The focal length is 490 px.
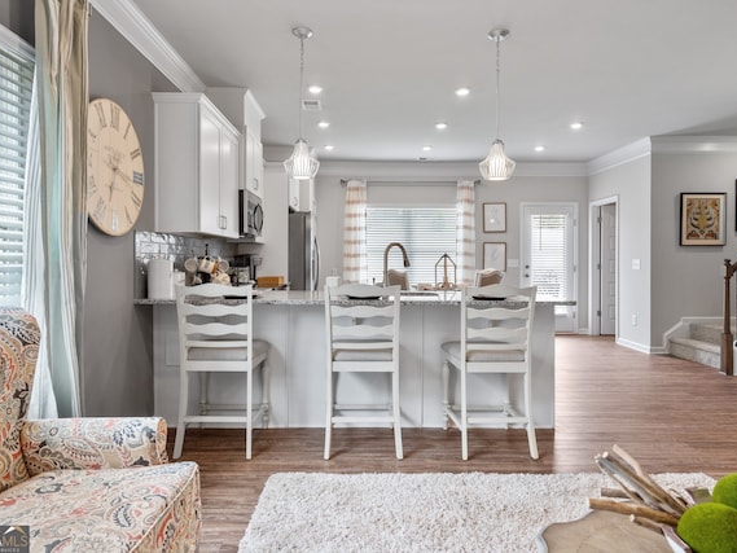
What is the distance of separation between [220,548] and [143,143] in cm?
252

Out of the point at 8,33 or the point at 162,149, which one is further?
the point at 162,149

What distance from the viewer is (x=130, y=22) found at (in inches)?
115

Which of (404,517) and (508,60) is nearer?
(404,517)

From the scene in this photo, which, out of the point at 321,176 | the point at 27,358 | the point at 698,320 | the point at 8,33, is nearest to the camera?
the point at 27,358

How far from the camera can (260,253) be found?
563 cm

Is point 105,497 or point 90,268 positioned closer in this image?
point 105,497

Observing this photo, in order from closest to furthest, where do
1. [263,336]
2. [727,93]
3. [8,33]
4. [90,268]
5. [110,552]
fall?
[110,552] → [8,33] → [90,268] → [263,336] → [727,93]

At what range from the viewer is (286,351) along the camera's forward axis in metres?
3.31

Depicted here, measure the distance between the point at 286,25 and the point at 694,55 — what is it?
3004mm

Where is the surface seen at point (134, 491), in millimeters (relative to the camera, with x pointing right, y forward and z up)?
(-672, 1381, -616)

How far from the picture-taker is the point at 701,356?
5589mm

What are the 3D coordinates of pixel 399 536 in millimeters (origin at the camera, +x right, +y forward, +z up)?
(125, 1958, -1050)

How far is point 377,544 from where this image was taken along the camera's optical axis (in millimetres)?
1904

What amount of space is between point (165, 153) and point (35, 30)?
1335 millimetres

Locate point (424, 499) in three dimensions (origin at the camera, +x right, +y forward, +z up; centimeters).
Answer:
(26, 228, -104)

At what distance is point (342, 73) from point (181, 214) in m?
1.75

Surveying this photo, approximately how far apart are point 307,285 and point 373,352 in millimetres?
2980

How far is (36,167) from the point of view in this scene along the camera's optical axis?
2.07 meters

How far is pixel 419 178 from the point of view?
25.3ft

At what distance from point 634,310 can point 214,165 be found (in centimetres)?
569

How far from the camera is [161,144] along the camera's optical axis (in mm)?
3373

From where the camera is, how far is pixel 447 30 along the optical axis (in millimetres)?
3217
